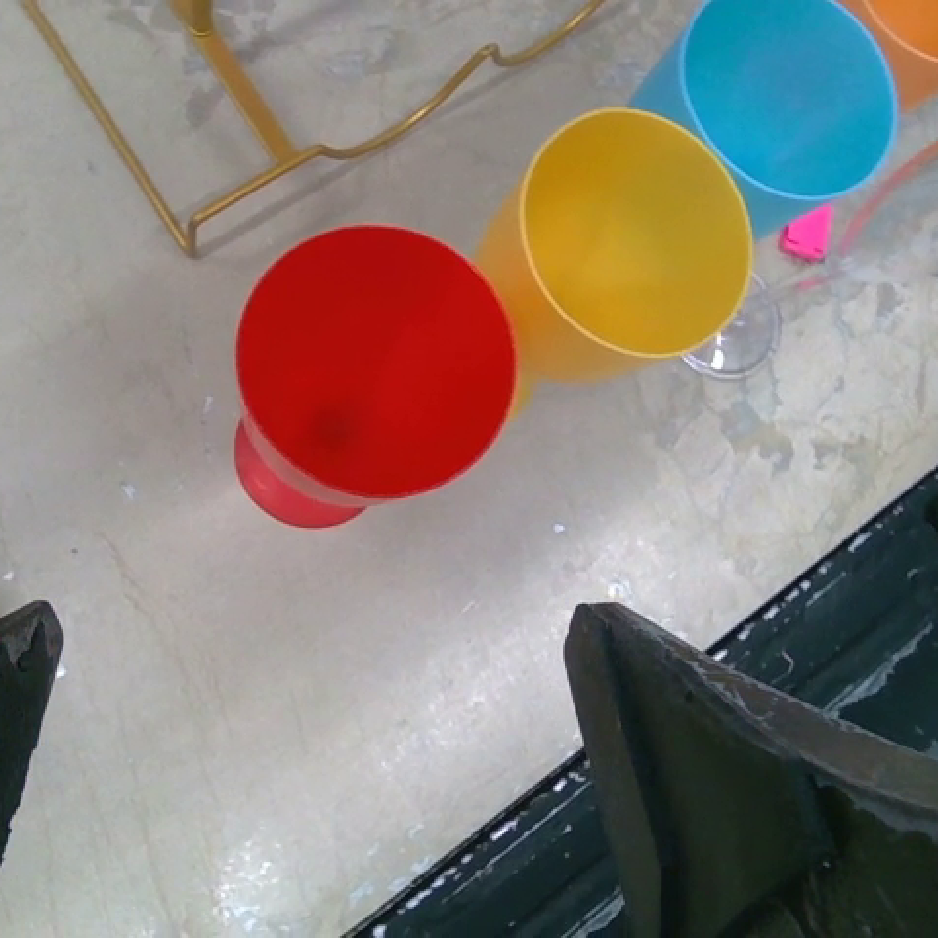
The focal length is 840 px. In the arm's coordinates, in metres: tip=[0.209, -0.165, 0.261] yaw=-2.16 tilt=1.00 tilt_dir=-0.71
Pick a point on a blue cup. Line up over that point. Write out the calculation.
Blue cup: pixel (767, 79)
Spot straight below the gripper: (250, 611)
Error right in the image ≈ 0.187 m
Error up in the image ≈ 0.209 m
Image right, in the arm's axes = (cos(yaw), sin(yaw)) = (cos(-2.16), sin(-2.16)) = (-0.556, -0.831)
Image up, in the arm's axes = (-sin(yaw), cos(yaw)) = (0.831, -0.556)
Move = error right × image right + error up × image up = 0.187 × (-0.556, -0.831) + 0.209 × (0.831, -0.556) = (0.070, -0.272) m
New position = tip + move = (0.209, -0.165) + (0.070, -0.272) = (0.279, -0.437) m
Length of the move = √(0.070² + (-0.272)²) = 0.281 m
Lined up to begin with (within 0.02 m)? 0.281 ≥ 0.02, so no
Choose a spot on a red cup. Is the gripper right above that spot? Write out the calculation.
Red cup: pixel (376, 346)
Spot straight below the gripper: (250, 611)
Error right in the image ≈ 0.037 m
Error up in the image ≈ 0.098 m
Image right, in the arm's axes = (cos(yaw), sin(yaw)) = (cos(-2.16), sin(-2.16)) = (-0.556, -0.831)
Image up, in the arm's axes = (-sin(yaw), cos(yaw)) = (0.831, -0.556)
Move = error right × image right + error up × image up = 0.037 × (-0.556, -0.831) + 0.098 × (0.831, -0.556) = (0.061, -0.085) m
New position = tip + move = (0.209, -0.165) + (0.061, -0.085) = (0.270, -0.250) m
Length of the move = √(0.061² + (-0.085)²) = 0.105 m
Lined up (within 0.02 m)? 0.105 ≥ 0.02, so no
